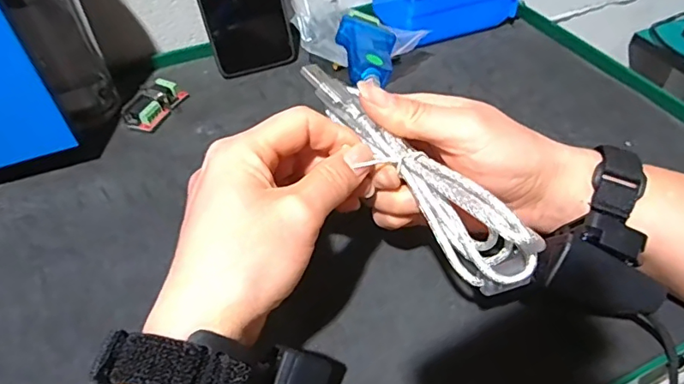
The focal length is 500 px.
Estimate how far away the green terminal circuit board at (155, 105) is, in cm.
44.6
